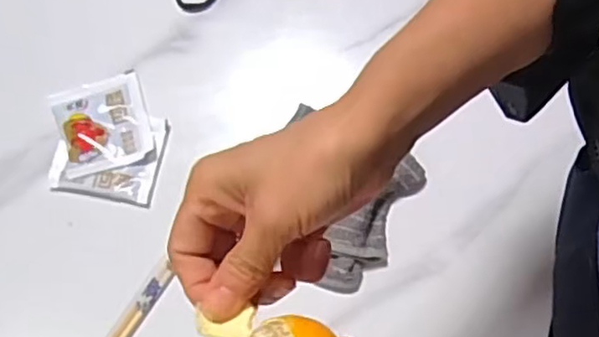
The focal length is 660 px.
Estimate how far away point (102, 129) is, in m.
0.57
